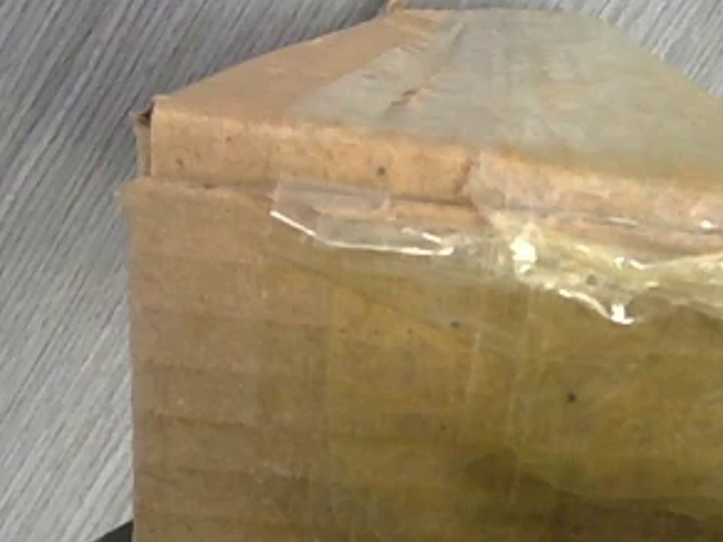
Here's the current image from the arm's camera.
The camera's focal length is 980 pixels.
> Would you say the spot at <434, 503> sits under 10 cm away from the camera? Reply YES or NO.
YES
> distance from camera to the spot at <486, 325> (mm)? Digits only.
66
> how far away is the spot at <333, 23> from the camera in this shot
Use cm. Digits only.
23.5
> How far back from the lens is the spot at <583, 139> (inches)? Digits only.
2.9
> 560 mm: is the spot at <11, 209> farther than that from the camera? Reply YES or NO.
NO
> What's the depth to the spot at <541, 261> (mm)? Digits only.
65
